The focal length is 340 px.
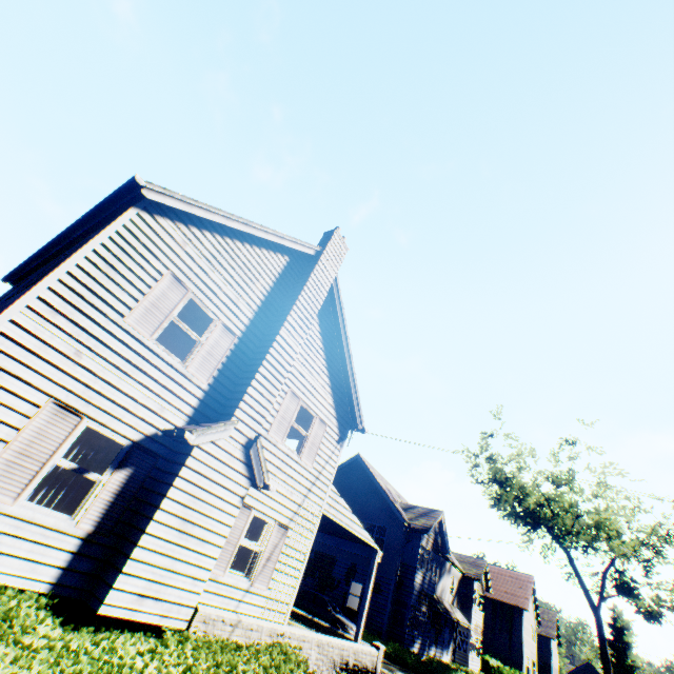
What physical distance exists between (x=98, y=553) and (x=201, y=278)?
6.15 metres

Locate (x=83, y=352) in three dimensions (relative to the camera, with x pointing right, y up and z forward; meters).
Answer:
(-4.86, -0.29, 6.46)

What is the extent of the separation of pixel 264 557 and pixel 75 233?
10.4 meters

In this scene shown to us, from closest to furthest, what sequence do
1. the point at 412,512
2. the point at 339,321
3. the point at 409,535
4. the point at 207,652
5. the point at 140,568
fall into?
the point at 140,568 < the point at 207,652 < the point at 339,321 < the point at 409,535 < the point at 412,512

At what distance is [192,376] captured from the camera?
8234mm

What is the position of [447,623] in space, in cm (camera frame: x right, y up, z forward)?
(949, -2474, 2905)

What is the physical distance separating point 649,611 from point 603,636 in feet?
12.4

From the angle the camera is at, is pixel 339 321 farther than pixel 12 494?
Yes

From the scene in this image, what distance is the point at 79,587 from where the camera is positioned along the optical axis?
6086 mm

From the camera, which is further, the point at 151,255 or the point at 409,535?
the point at 409,535

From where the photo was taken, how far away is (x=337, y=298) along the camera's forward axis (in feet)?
42.5

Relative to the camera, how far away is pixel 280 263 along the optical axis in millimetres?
11148

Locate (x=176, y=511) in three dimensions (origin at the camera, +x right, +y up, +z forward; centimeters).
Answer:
(-335, -363, 703)

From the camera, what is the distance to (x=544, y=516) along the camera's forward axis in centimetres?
2934

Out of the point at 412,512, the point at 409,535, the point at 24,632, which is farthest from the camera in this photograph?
the point at 412,512

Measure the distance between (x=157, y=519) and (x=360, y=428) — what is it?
8.10 meters

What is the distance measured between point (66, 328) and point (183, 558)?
521 centimetres

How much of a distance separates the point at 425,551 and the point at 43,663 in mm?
27158

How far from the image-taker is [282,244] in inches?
423

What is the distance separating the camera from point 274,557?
384 inches

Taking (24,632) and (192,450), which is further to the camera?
(192,450)

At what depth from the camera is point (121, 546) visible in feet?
21.6

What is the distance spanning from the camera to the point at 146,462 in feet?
23.5
